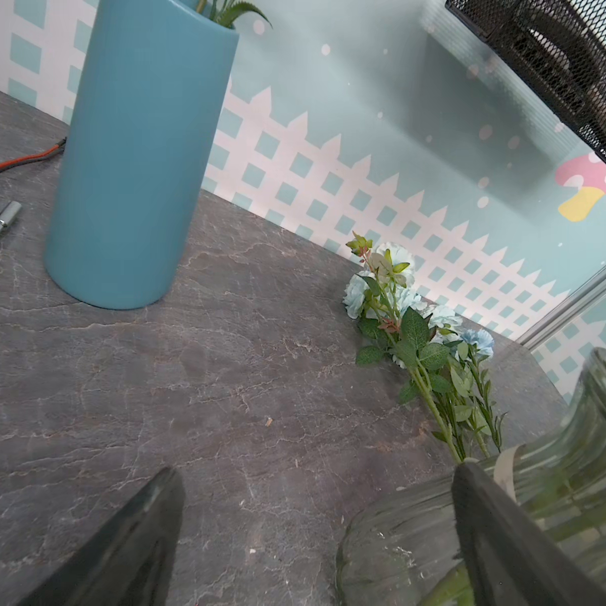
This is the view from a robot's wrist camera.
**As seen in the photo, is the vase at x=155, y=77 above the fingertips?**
yes

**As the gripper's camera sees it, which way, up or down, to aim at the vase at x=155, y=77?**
up

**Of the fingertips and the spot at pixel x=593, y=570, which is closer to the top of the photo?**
the fingertips

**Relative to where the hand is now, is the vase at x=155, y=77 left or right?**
left

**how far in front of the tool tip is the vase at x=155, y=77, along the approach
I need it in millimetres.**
157

